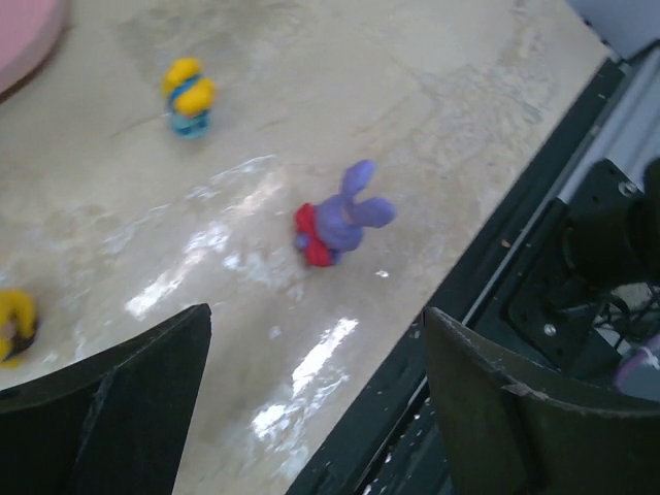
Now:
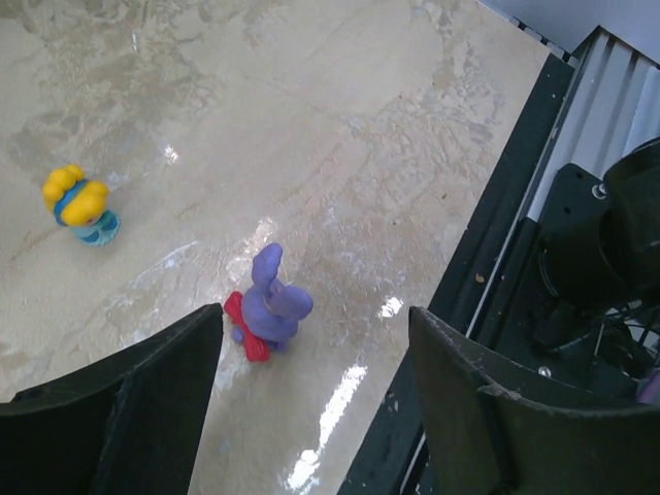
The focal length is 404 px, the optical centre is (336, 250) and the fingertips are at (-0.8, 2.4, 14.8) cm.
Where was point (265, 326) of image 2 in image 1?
[335, 233]
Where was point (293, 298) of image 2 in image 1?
[378, 207]
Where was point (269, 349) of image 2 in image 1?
[329, 256]
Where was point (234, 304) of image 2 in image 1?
[305, 213]
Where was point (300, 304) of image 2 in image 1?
[385, 213]
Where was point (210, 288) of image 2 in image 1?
[283, 197]
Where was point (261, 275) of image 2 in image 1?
[351, 184]
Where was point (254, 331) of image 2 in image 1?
[321, 237]
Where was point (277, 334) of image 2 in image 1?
[343, 243]
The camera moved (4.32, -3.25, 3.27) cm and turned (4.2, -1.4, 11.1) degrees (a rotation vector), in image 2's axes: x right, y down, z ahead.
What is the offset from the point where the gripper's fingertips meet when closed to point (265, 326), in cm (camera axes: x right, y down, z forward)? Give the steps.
Match in image 1: (335, 233)
Lens distortion: small
With the camera's turn undone = (335, 233) rotated by (-4.2, 1.4, -11.1) degrees = (344, 262)
Disparity in x = 344 - 265 = 79 px
Pixels from centre = 344 - 336 = 8 px
Depth = (focal length * move right - pixels from centre * move ahead) / disparity = (404 * 4.32 - 8 * 3.27) / 79 = (1745.28 - 26.16) / 79 = 1719.12 / 79 = 21.8 cm
Right of the camera = (x - centre x) * depth / focal length = (265 - 336) * 21.8 / 404 = -3.8 cm
Down from the camera = (y - centre y) * depth / focal length = (326 - 250) * 21.8 / 404 = 4.1 cm
From the fingertips = (right, down, depth) - fingertips = (-3.8, 4.1, 21.8) - (-0.8, 2.4, 14.8) = (-3.0, 1.7, 7.0) cm
Between the fingers? no
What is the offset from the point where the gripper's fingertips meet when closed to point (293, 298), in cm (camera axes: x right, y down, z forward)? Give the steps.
Match in image 1: (378, 207)
Lens distortion: small
With the camera's turn undone = (378, 207) rotated by (-4.2, 1.4, -11.1) degrees = (381, 228)
Disparity in x = 381 - 293 = 88 px
Pixels from centre = 381 - 336 = 45 px
Depth = (focal length * move right - pixels from centre * move ahead) / disparity = (404 * 4.32 - 45 * 3.27) / 88 = (1745.28 - 147.15) / 88 = 1598.13 / 88 = 18.2 cm
Right of the camera = (x - centre x) * depth / focal length = (293 - 336) * 18.2 / 404 = -1.9 cm
Down from the camera = (y - centre y) * depth / focal length = (298 - 250) * 18.2 / 404 = 2.2 cm
From the fingertips = (right, down, depth) - fingertips = (-1.9, 2.2, 18.2) - (-0.8, 2.4, 14.8) = (-1.1, -0.2, 3.4) cm
Between the fingers? no
